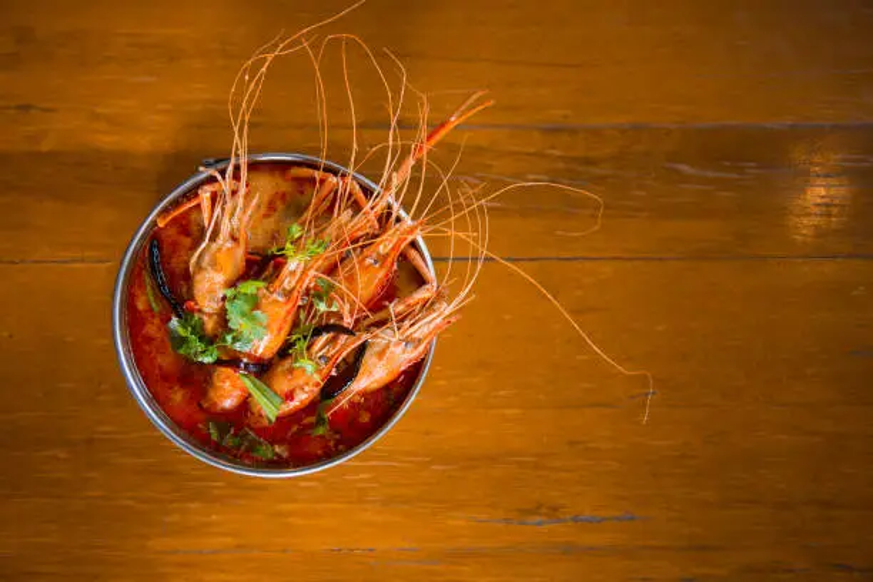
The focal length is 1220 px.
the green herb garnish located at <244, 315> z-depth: 67 cm.
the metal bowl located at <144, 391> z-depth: 68 cm.
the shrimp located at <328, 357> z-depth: 69 cm.
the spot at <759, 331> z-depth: 79 cm.
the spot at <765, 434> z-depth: 79 cm.
